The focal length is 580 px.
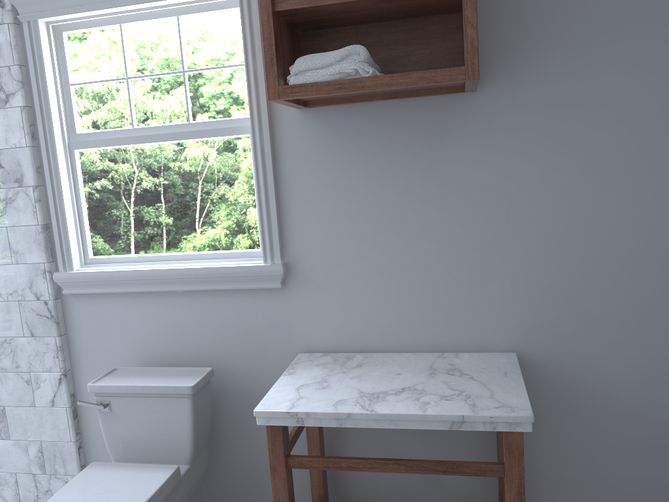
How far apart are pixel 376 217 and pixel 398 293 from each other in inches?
11.9

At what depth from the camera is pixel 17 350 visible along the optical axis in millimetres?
4527

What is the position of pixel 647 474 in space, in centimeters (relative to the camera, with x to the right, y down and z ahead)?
(114, 82, 212)

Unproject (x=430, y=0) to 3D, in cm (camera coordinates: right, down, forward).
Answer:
(30, -78, 180)

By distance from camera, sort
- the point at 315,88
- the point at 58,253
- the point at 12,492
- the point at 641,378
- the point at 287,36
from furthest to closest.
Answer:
the point at 12,492, the point at 58,253, the point at 641,378, the point at 287,36, the point at 315,88

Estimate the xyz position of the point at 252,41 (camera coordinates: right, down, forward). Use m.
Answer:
(-0.30, -0.77, 2.14)

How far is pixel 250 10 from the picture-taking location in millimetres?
2126

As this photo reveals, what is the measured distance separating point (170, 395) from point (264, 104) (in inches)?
45.1

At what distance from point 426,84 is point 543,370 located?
1136mm

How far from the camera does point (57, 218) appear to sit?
2431 millimetres

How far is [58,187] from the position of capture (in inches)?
94.6

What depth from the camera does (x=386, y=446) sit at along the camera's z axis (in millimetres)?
2309

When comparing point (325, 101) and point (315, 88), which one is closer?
point (315, 88)

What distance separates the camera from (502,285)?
211 cm

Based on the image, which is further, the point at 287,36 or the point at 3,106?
the point at 3,106

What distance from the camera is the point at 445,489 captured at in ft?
7.51

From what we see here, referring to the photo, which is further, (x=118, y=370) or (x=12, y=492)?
(x=12, y=492)

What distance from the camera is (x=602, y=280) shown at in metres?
2.04

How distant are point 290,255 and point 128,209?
12.8 m

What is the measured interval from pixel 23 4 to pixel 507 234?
207 cm

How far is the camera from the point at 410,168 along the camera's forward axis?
2.11 metres

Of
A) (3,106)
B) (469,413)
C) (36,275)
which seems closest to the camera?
(469,413)

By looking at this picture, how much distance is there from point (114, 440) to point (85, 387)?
410 millimetres
